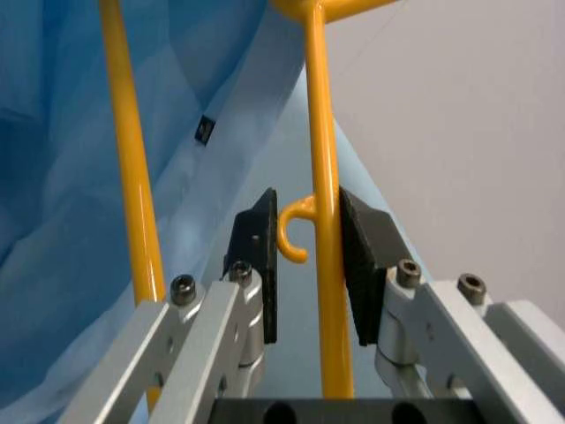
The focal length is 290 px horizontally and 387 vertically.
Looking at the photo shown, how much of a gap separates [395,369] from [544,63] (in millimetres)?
630

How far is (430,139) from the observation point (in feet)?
1.825

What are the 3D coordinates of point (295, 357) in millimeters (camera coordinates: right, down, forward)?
(26, 178, 476)

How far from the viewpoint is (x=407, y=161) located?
0.570 meters

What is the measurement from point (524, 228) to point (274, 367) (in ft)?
1.559

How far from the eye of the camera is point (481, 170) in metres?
0.524

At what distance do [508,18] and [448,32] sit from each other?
96 millimetres

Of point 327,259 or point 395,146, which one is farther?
point 395,146

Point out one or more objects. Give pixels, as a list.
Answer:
- yellow hanger (323, 132)

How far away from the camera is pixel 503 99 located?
515mm

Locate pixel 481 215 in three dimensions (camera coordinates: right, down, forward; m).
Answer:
(0.371, 0.001, 0.522)

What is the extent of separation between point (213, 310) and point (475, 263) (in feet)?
1.928

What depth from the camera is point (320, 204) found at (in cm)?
13.4

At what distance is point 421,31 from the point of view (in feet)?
1.858

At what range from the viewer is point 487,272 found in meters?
0.516

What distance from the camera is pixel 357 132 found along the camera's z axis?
0.606 meters

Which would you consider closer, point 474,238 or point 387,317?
point 387,317
